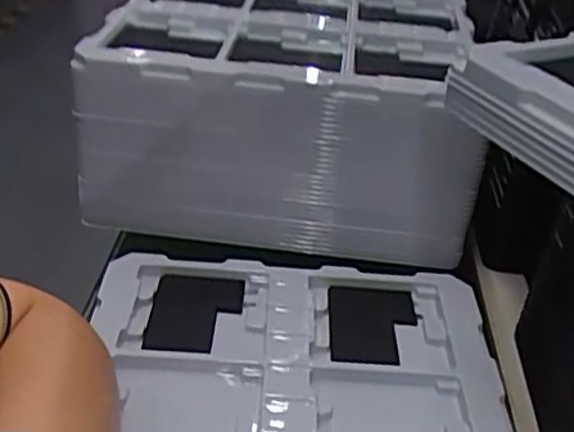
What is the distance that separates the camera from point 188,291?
550mm

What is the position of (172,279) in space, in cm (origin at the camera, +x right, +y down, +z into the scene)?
(-8.6, 4.8, 55.3)

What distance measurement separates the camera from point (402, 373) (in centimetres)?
47.9

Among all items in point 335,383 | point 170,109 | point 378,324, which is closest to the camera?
point 335,383

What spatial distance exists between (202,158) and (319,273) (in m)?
0.141

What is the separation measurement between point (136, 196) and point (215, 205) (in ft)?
0.224

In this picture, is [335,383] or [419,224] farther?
[419,224]

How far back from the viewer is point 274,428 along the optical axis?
0.438m

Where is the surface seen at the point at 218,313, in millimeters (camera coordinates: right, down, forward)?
(-49, 70, 530)

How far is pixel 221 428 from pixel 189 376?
0.050 metres

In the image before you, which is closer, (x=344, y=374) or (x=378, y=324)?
(x=344, y=374)

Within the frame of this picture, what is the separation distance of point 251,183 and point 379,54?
0.176 metres

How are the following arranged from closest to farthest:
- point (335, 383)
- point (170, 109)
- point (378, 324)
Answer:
point (335, 383) → point (378, 324) → point (170, 109)

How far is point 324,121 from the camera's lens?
0.579 metres

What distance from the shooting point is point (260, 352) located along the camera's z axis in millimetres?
490

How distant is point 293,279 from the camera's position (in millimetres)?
557

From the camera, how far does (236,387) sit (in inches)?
18.46

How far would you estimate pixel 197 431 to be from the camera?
1.441 ft

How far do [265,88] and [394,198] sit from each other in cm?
14.1

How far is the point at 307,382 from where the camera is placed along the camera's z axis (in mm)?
470

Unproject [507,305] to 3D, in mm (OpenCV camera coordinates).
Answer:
(172, 69, 570)

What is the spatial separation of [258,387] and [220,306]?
3.50 inches

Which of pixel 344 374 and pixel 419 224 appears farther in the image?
pixel 419 224
